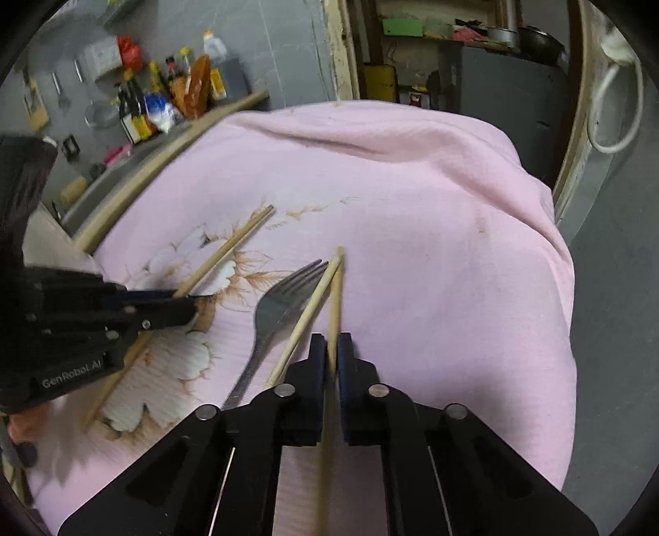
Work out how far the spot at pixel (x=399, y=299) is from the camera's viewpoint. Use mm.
Around 133 millimetres.

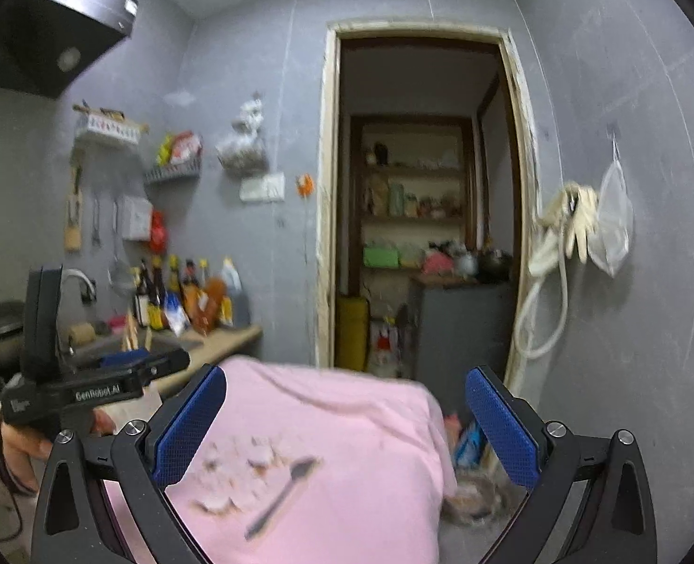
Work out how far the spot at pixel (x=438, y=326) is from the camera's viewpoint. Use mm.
Around 1267 millimetres.

